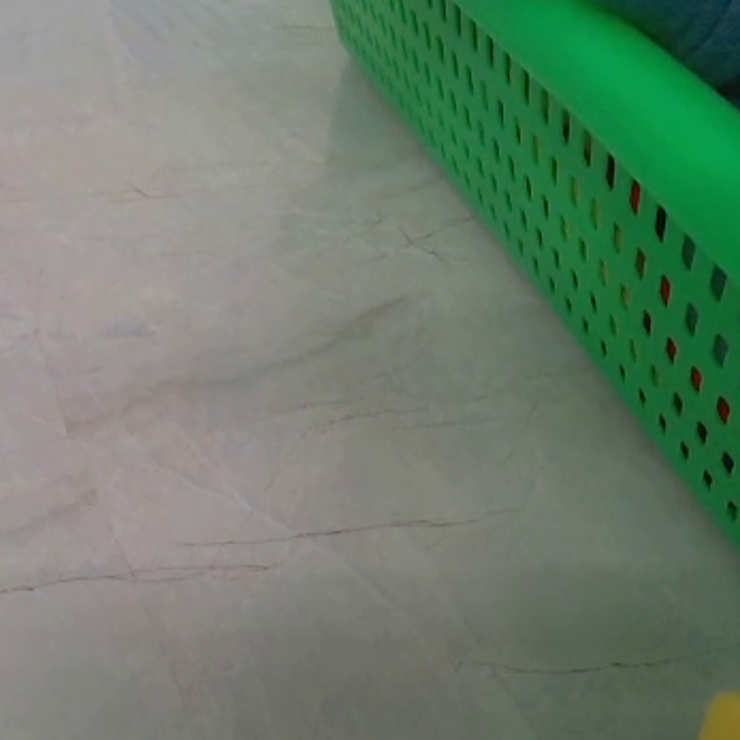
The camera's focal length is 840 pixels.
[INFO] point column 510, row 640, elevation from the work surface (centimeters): 0.0
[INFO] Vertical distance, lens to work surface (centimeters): 15.8
